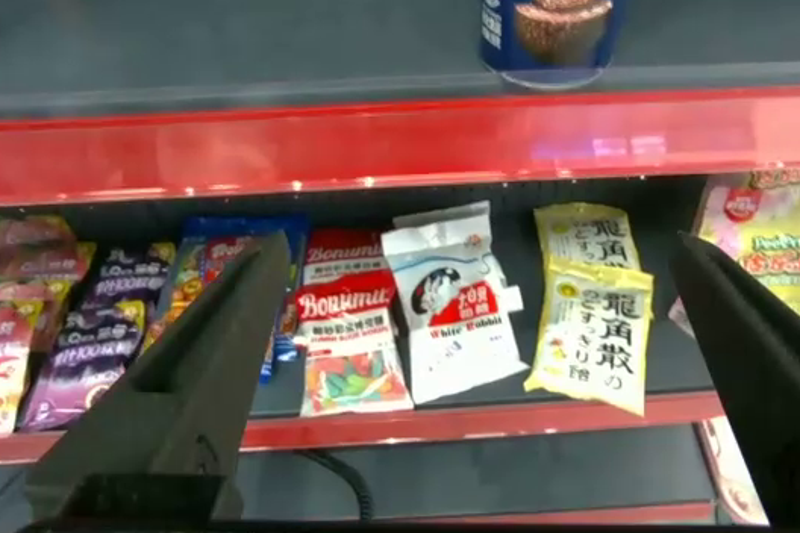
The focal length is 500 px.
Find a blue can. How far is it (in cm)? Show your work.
Position in the image: (552, 29)
Endpoints: (479, 41), (615, 41)
Size in pixels = 615 - 479 = 136 px
True size ≈ 6.2 cm
Distance = focal length * true size / size in pixels = 500 * 6.2 / 136 = 22.8 cm
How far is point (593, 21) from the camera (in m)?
0.210
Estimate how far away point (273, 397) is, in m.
0.580
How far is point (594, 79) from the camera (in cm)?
23.2
